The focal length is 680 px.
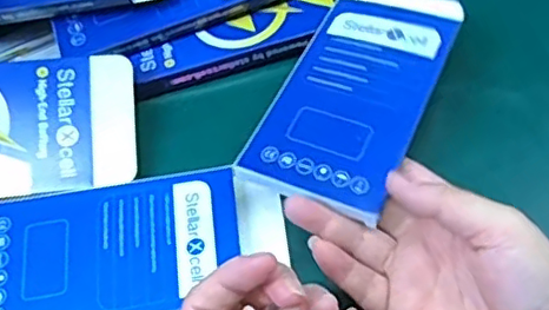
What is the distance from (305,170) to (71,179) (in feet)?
0.44

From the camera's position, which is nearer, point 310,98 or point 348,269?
point 348,269

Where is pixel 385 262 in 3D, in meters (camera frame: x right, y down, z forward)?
(0.056, 0.053, 0.331)

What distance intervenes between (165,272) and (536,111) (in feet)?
0.77

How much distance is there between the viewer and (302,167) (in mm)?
340

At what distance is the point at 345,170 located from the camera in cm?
33.5

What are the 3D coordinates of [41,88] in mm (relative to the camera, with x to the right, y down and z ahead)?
(-129, -37, 396)

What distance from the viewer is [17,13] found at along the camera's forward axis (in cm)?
43.0

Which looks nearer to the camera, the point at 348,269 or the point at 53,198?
the point at 348,269

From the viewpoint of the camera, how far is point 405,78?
359 mm

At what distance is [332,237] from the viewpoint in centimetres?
32.9

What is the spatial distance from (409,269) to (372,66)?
11.5cm

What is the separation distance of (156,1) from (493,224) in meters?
0.24

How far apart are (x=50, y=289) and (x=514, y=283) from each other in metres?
0.23

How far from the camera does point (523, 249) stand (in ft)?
0.93

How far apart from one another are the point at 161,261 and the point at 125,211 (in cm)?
3.6

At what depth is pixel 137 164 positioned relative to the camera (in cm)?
38.6

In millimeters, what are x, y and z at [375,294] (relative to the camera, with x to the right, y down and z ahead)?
(49, 67, 321)

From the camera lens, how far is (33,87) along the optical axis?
1.298 ft

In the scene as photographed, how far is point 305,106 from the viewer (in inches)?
14.18
